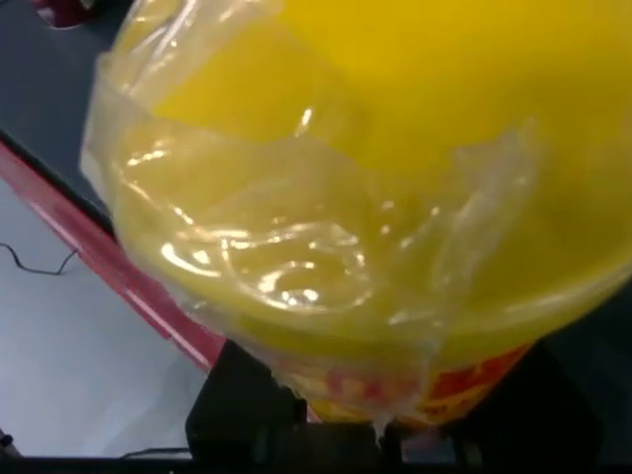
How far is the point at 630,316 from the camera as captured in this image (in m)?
0.26

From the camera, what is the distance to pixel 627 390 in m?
0.24

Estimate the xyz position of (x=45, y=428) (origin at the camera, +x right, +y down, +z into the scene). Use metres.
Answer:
(-0.720, 0.511, 1.170)

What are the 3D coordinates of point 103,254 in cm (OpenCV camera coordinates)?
(-15.7, 1.3, 32.4)

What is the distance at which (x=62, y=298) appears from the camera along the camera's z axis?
133.3 centimetres

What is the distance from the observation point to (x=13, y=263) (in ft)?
4.62

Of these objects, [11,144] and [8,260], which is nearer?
[11,144]

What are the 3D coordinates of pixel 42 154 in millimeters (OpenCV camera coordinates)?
(-231, -70, 372)

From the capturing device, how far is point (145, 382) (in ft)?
3.85

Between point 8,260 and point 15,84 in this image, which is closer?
point 15,84

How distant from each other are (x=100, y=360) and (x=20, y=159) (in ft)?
3.30

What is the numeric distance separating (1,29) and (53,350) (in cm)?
104.6

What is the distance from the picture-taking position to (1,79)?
0.43 metres

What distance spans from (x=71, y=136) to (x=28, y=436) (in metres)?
1.14

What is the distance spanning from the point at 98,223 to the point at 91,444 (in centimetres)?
105.8

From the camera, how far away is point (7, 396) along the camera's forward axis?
122.7 centimetres

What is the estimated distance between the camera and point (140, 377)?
118.4 centimetres

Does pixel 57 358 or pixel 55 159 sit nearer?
pixel 55 159

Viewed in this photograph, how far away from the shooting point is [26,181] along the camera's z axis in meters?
0.37

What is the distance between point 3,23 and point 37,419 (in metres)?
1.09

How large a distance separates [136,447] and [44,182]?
3.179ft
